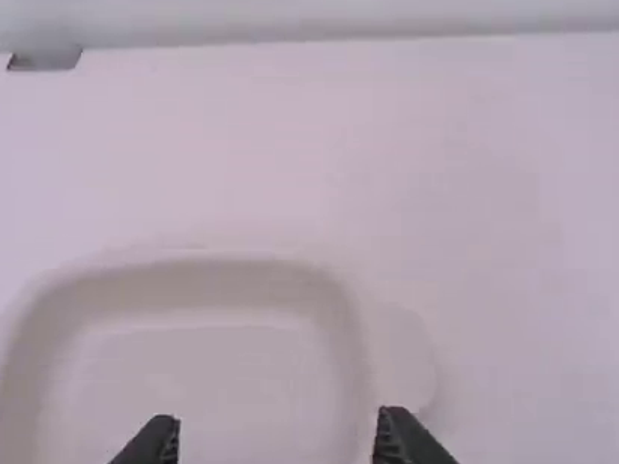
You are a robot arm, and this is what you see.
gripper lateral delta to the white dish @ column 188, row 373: 50 millimetres to the left
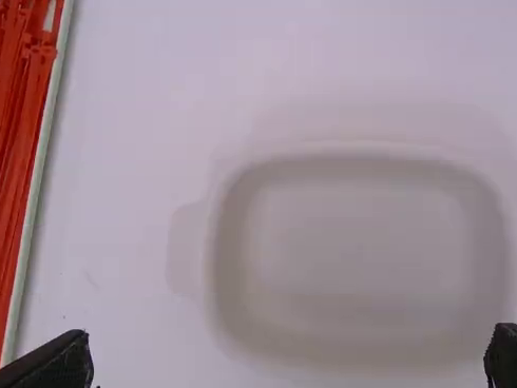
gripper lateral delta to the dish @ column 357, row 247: 46 millimetres to the right
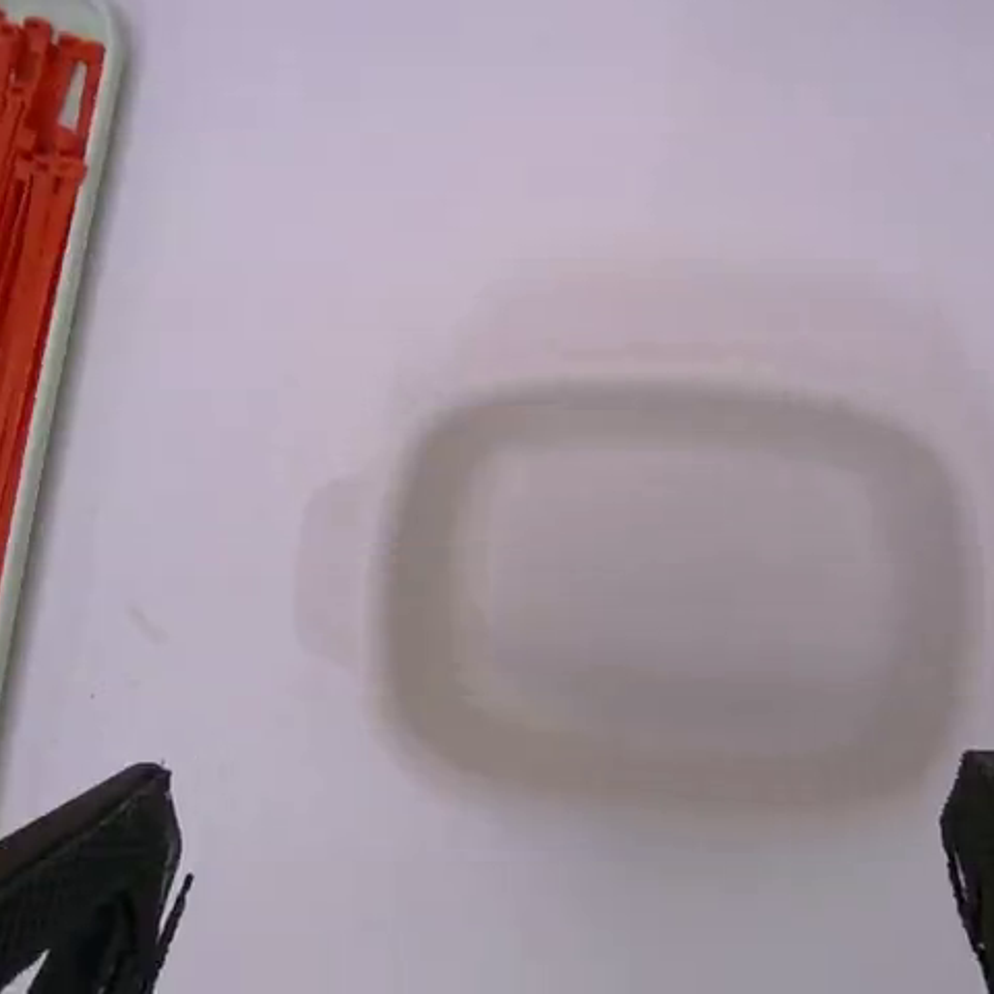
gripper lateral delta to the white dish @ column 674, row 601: 39 millimetres to the right
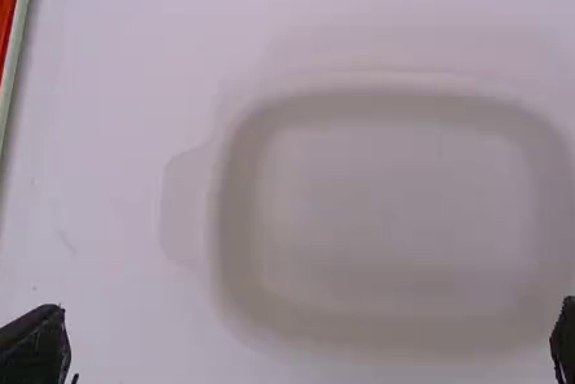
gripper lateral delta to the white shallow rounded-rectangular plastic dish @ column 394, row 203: 46 millimetres to the right
